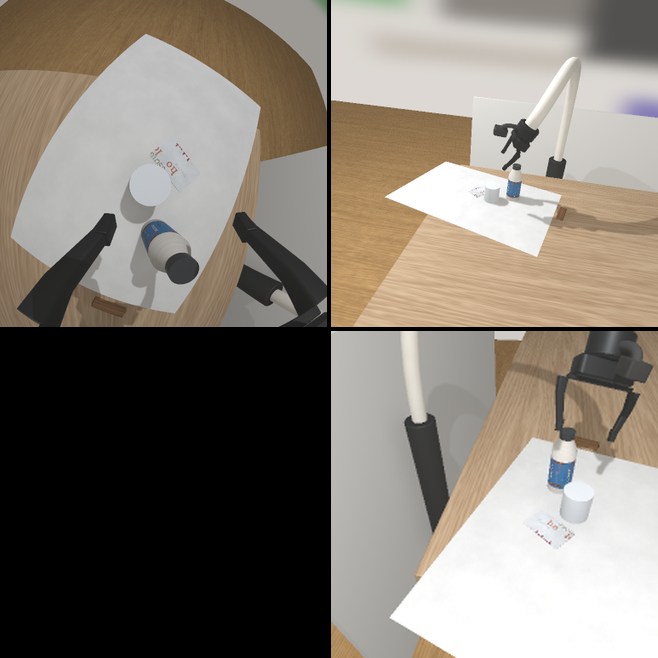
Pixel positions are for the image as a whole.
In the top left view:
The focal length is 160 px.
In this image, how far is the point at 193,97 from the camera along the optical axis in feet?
1.019

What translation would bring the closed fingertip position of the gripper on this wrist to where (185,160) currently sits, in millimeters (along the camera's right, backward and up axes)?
(30, -180, 46)

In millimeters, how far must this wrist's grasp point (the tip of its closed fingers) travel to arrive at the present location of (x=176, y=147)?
194

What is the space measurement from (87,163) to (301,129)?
2.864 meters

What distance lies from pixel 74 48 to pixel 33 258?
1.768 meters

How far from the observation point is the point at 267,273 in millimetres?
398

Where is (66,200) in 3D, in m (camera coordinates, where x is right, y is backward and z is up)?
(-0.162, -0.224, -0.061)

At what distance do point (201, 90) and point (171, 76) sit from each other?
73mm

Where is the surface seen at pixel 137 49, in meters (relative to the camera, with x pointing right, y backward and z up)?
(-0.062, -0.299, 0.264)

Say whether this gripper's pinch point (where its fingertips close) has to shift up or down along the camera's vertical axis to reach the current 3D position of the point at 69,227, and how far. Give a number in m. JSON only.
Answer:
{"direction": "down", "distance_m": 0.067}

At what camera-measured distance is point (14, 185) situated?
0.654ft

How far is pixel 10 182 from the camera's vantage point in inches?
7.73

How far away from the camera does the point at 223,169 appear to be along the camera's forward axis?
0.990 feet

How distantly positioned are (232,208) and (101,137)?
0.941ft

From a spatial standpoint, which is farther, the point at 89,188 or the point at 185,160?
the point at 185,160

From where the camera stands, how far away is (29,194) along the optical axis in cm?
20.6

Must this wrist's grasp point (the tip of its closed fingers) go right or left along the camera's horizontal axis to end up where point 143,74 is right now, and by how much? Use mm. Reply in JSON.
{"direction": "left", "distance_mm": 51}

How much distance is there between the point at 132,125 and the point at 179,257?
0.729 feet

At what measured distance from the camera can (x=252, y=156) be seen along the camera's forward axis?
0.328 meters

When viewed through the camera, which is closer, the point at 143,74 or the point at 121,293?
the point at 121,293

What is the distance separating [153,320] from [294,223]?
508mm

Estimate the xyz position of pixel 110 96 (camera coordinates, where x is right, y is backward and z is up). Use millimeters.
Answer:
(-101, -268, 126)

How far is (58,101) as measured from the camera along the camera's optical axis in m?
0.242

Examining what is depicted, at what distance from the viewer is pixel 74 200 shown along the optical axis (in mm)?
228
